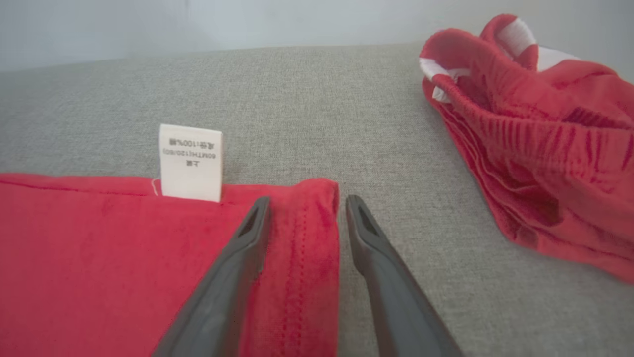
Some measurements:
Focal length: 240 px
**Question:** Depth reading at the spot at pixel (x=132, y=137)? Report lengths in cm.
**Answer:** 15.3 cm.

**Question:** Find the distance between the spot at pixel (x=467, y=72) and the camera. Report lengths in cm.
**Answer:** 14.4 cm.

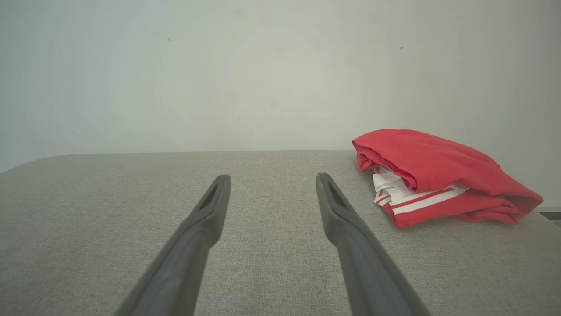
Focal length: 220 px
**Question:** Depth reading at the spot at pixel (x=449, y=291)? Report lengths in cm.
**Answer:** 18.9 cm.

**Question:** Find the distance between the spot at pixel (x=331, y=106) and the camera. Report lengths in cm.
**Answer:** 58.7 cm.

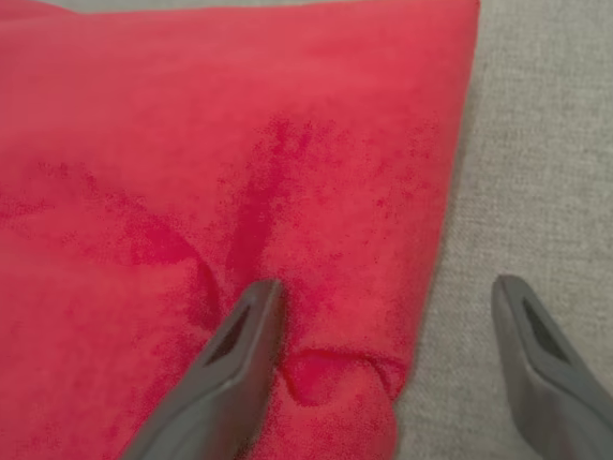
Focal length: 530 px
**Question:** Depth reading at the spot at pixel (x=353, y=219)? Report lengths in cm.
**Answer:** 11.0 cm.

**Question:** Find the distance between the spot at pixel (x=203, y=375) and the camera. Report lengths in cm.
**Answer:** 8.5 cm.

